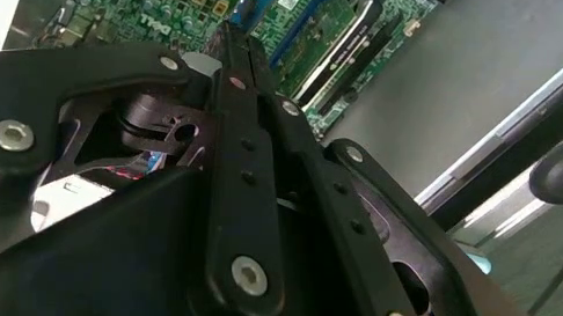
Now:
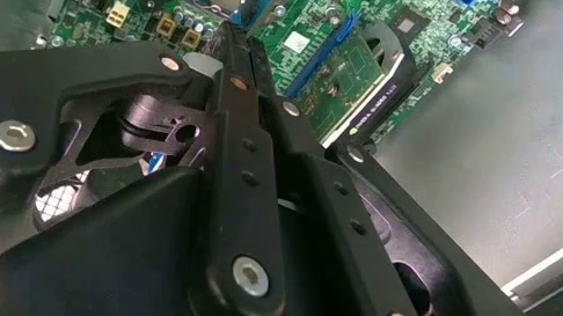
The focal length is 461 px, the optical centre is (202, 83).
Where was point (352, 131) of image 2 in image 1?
[333, 67]
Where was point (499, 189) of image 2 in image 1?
[452, 112]
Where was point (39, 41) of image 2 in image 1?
[69, 1]
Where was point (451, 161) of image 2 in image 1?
[417, 97]
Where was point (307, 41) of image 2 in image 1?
out of view
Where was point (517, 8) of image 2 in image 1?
out of view
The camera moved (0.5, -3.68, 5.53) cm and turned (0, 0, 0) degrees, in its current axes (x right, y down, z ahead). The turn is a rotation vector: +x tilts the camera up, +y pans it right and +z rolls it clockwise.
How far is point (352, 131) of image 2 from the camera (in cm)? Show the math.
In image 1: (333, 67)
Lens distortion: small
Without the rotation = (333, 67) rotated by (0, 0, 0) degrees = (333, 67)
Parallax in y = 67 - 131 = -64 px
Pixels from centre = 67 - 83 = -16 px
Depth = (focal length * move down - pixels from centre * move ahead) / parallax = (461 * (-3.68) - (-16) * 5.53) / (-64) = (-1696.48 - (-88.48)) / (-64) = -1608 / (-64) = 25.1 cm
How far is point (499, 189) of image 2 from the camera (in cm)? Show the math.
In image 1: (452, 112)
Lens distortion: small
Without the rotation = (452, 112) rotated by (0, 0, 0) degrees = (452, 112)
Parallax in y = 112 - 189 = -77 px
Pixels from centre = 112 - 83 = 29 px
Depth = (focal length * move down - pixels from centre * move ahead) / parallax = (461 * (-3.68) - 29 * 5.53) / (-77) = (-1696.48 - 160.37) / (-77) = -1856.85 / (-77) = 24.1 cm
